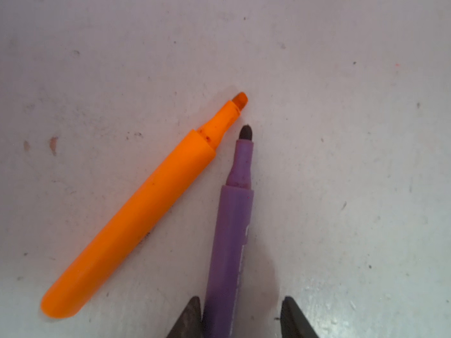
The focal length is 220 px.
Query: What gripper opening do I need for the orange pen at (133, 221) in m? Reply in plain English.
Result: I'd put it at 0.014 m.
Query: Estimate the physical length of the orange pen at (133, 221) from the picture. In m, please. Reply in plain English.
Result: Somewhere around 0.119 m.
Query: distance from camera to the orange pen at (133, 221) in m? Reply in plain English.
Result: Approximately 0.091 m.
